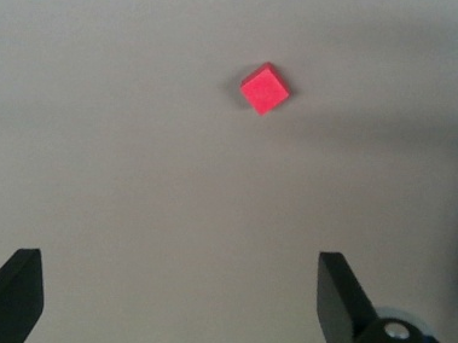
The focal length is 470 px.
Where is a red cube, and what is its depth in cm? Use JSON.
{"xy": [264, 87], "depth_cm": 44.8}
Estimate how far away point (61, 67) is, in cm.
49.1
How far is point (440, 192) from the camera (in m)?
0.477
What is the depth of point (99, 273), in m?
0.555
